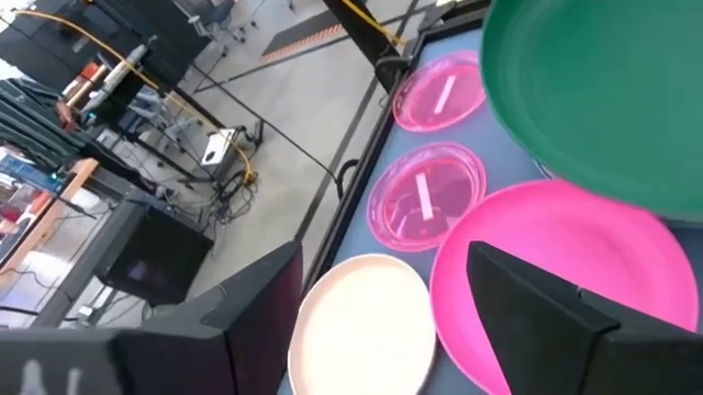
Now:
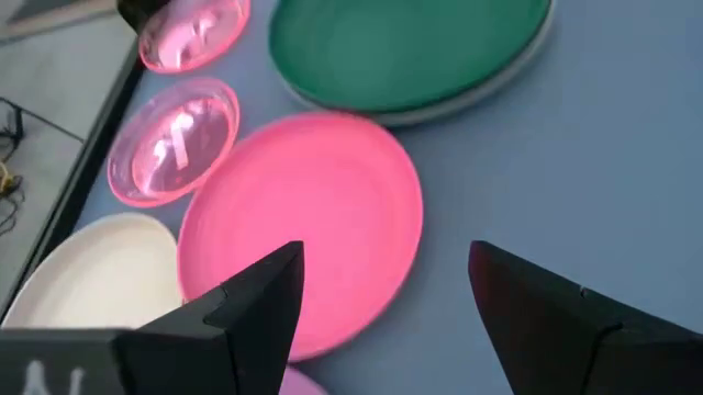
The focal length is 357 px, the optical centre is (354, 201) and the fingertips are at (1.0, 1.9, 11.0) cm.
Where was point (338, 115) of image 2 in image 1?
[580, 190]
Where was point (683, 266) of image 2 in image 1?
out of view
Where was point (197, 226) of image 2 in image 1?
[444, 275]
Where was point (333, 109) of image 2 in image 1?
[572, 183]
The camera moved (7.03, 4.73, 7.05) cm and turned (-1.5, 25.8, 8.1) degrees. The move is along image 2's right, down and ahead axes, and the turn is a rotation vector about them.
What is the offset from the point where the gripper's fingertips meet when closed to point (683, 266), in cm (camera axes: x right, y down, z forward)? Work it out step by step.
Same point in image 1: out of view, so can't triangulate
Depth ≈ 20.2 cm
Right of the camera ≈ 18.9 cm
Down from the camera ≈ 3.7 cm
Offset = (right, down, depth) - fingertips = (18.9, 3.7, 20.2) - (1.0, 1.9, 11.0) = (17.9, 1.8, 9.2) cm
Is that point where the fingertips would close? no
